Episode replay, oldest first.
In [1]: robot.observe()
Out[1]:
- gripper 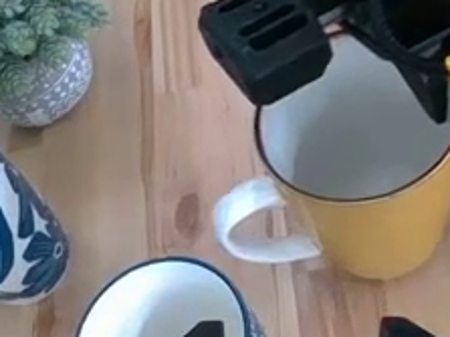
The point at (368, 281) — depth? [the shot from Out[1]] 38.4cm
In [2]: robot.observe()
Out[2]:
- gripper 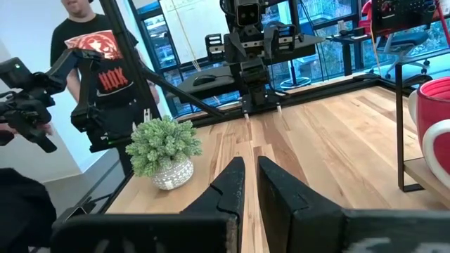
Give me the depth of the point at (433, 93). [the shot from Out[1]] 29.1cm
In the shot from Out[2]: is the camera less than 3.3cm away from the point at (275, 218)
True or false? false
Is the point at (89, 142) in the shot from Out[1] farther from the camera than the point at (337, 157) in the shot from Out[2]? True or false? true
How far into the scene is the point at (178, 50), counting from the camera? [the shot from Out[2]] 332.3cm
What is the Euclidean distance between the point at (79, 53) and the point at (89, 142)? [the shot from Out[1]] 6.6cm
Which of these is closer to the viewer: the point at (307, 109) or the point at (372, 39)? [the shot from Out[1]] the point at (372, 39)
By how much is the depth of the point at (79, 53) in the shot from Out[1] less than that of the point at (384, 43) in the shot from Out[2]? 255.1cm
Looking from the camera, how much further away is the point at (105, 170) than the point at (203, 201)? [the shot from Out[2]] 280.8cm
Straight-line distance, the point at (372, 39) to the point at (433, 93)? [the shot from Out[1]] 5.1cm
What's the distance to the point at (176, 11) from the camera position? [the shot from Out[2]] 307.9cm
